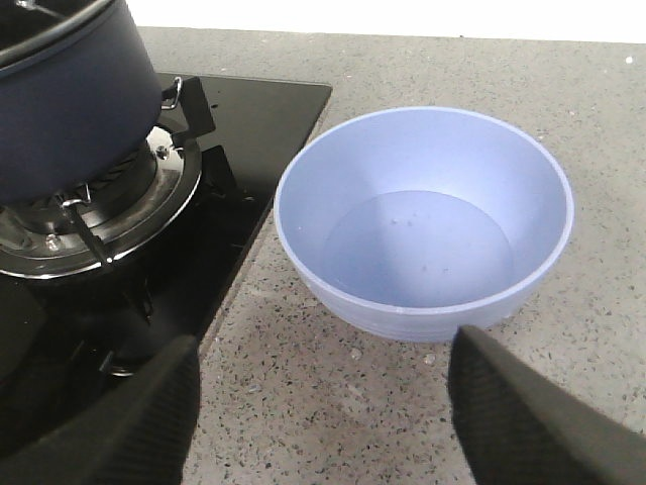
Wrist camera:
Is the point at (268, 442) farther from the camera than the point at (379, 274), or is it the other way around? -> the point at (379, 274)
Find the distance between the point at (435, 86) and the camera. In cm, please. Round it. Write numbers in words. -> forty-four centimetres
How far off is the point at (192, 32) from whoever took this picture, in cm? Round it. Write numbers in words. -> fifty-seven centimetres
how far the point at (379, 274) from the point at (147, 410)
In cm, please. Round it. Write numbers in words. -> twenty-three centimetres
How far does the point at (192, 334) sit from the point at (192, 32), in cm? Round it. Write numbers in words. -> forty-one centimetres
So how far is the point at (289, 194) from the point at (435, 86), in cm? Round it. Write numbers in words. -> twenty-three centimetres
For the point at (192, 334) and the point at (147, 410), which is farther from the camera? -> the point at (192, 334)
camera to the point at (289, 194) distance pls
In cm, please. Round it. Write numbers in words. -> twenty-eight centimetres
